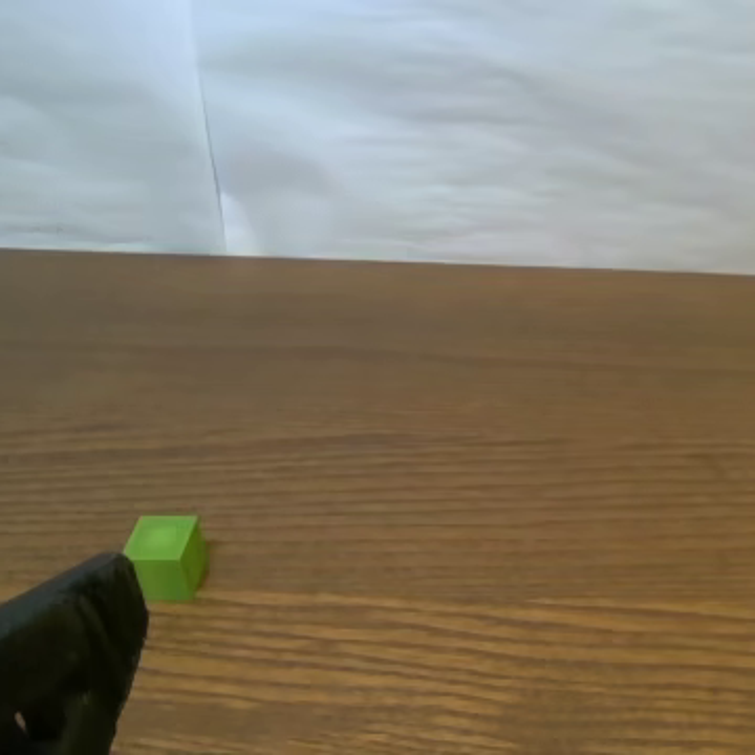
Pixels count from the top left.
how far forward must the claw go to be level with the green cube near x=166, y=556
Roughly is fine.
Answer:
149 mm more.
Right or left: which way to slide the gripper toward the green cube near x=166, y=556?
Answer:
Should be left.
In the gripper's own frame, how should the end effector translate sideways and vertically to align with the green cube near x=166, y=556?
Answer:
It's 136 mm left and 132 mm down in the gripper's frame.
